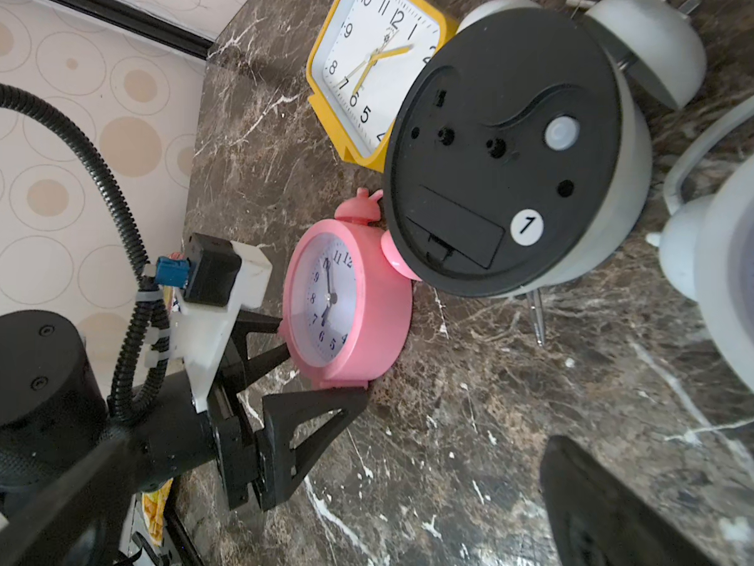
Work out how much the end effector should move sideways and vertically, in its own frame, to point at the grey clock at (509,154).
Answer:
Right: 71 millimeters and up: 34 millimeters
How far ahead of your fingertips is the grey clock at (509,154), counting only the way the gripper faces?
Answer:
Approximately 105 millimeters
